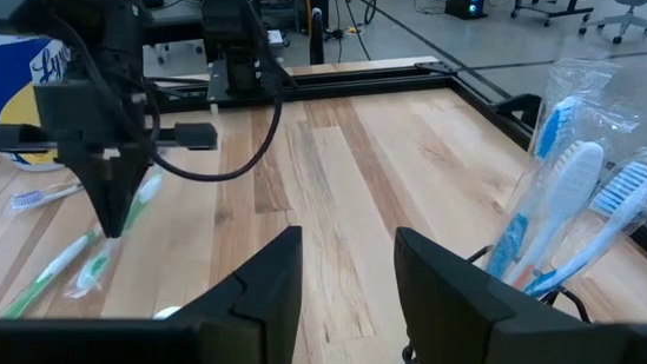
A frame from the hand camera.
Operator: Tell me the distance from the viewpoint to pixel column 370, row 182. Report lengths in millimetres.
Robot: 459 millimetres
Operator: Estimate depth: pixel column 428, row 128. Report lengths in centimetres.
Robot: 56.6 centimetres
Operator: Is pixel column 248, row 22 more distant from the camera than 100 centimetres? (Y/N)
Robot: N
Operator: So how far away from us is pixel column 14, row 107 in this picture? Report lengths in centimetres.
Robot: 42.9 centimetres
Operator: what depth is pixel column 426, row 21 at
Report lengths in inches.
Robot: 176.3 inches
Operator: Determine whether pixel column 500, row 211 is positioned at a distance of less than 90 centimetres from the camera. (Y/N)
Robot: Y
